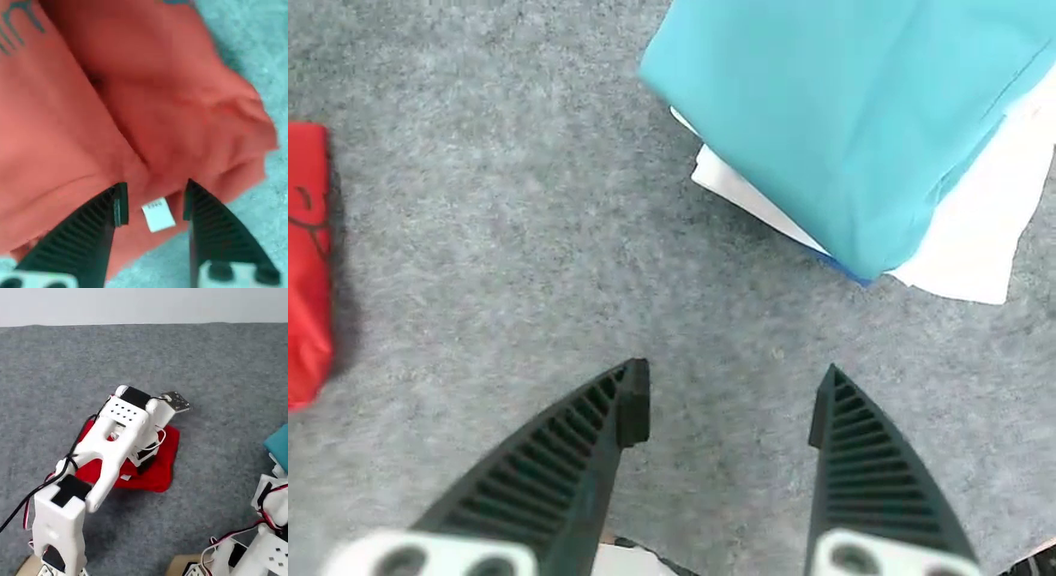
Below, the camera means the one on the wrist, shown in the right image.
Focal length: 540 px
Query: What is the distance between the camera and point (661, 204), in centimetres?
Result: Close to 26.9 cm.
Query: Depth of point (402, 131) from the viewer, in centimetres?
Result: Estimated at 26.3 cm.
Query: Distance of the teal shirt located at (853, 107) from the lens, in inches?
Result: About 8.4 in from the camera.
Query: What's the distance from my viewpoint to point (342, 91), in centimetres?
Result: Its depth is about 26.2 cm.
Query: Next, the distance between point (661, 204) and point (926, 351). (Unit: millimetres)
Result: Roughly 153 mm in a straight line.
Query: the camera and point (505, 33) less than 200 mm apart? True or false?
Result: false
